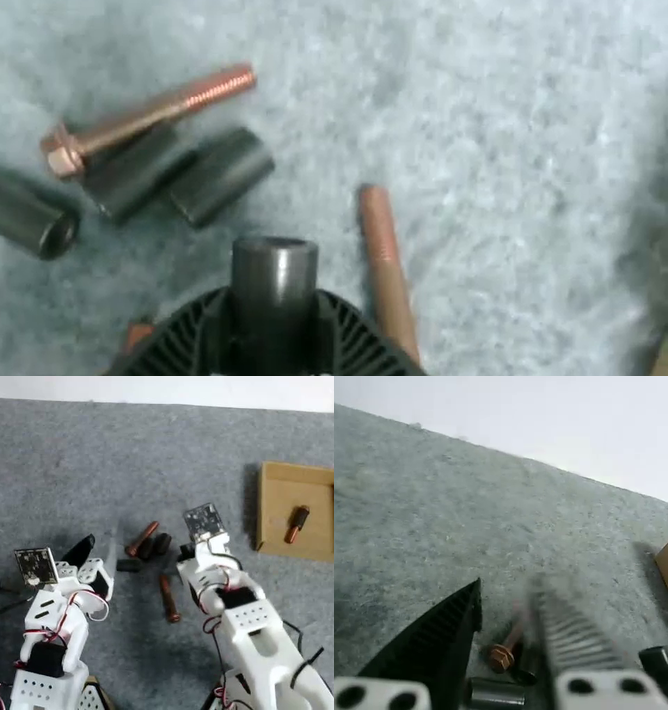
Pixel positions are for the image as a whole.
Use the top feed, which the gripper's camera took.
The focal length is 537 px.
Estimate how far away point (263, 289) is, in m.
0.116
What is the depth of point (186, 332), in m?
0.108
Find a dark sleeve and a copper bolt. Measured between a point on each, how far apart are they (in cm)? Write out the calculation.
Dark sleeve: at (274, 276), depth ≈ 11.6 cm
Copper bolt: at (147, 119), depth ≈ 17.8 cm
Gap in the image plane ≈ 6.2 cm
Depth gap = 17.8 - 11.6 = 6.2 cm
Total distance = √(gap in the image plane² + depth gap²) = √(6.2² + 6.2²) = 8.8 cm
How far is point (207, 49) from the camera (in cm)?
19.7
